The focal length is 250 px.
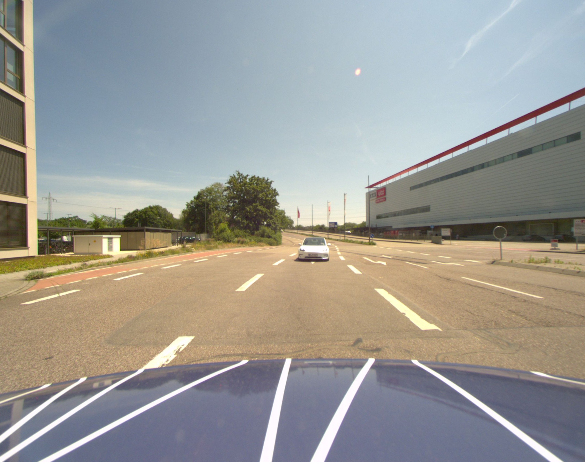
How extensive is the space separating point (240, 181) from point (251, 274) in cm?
4418

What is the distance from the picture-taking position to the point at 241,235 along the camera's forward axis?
42866 millimetres

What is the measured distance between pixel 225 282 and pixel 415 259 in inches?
607

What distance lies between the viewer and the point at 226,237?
41.1 metres

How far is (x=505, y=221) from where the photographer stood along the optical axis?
61.1 metres

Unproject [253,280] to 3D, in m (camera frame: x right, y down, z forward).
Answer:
(-1.48, 1.82, 9.07)

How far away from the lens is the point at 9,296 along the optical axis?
744cm

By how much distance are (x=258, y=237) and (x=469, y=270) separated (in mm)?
34522

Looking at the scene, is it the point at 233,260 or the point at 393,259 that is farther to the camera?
the point at 393,259

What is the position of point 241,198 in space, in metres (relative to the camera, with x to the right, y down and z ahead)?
(-10.24, -6.44, 48.51)

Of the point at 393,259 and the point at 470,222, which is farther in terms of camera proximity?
the point at 470,222

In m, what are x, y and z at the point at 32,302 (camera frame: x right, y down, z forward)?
(-7.17, 1.97, 6.59)

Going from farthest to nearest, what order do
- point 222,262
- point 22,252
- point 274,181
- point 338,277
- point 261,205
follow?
point 274,181
point 261,205
point 22,252
point 222,262
point 338,277

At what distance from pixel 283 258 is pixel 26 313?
508 inches

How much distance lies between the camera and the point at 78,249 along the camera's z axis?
2233 centimetres

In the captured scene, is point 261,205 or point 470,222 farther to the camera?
point 470,222

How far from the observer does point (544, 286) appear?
8512 mm

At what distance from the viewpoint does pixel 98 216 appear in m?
47.1

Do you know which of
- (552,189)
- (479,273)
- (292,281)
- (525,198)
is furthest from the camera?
(525,198)

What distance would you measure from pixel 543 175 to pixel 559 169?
3.17 meters

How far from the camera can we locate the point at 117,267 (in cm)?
1362

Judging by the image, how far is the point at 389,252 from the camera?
2755 centimetres

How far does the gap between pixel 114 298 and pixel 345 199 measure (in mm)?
55038
